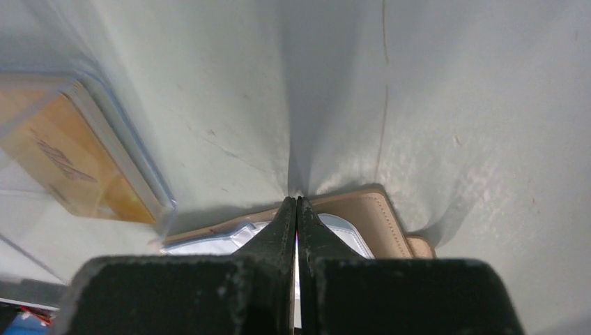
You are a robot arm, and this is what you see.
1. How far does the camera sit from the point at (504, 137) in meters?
The camera sees the point at (504, 137) at a depth of 0.106 meters.
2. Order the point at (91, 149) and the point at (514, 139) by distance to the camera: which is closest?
Between the point at (91, 149) and the point at (514, 139), the lens is nearest to the point at (514, 139).
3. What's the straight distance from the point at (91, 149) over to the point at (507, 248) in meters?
A string stretched from the point at (91, 149) to the point at (507, 248) would measure 0.205 meters.
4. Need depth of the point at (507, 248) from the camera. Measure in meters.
Relative to the camera, the point at (507, 248) sits at a depth of 0.152 meters.
